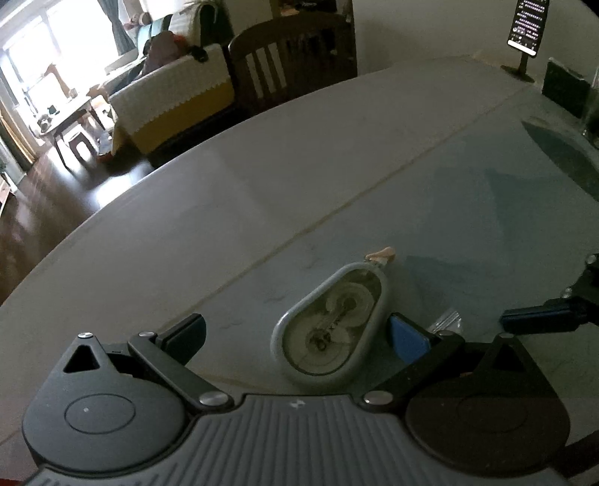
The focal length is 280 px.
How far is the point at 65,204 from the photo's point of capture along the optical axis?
5.634 feet

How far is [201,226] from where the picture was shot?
22.2 centimetres

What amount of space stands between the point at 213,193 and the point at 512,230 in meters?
0.258

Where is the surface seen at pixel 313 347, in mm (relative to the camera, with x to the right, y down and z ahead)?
(9, 52, 142)

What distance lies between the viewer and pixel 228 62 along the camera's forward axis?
1.386 metres

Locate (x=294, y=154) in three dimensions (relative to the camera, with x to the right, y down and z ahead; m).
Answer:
(-0.003, -0.089, 0.256)

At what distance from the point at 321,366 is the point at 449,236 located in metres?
0.127

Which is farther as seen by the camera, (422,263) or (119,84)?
(119,84)

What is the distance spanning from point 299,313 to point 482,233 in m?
0.148

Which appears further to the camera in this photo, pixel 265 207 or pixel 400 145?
pixel 400 145

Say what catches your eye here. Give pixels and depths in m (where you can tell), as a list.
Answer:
- grey teardrop-shaped tape dispenser [329, 322]: 0.147 m
- wooden chair [295, 64]
- stand [522, 66]
- sofa [172, 93]: 1.272 m
- dark box [565, 89]
- round table [261, 180]: 0.242 m

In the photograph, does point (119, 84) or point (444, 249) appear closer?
point (444, 249)

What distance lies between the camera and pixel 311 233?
201mm

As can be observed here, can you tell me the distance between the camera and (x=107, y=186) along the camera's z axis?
5.553 feet

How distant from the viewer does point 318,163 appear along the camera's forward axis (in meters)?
0.243

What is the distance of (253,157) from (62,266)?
0.798 ft

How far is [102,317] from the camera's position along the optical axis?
0.186 meters

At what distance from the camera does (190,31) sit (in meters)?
1.202
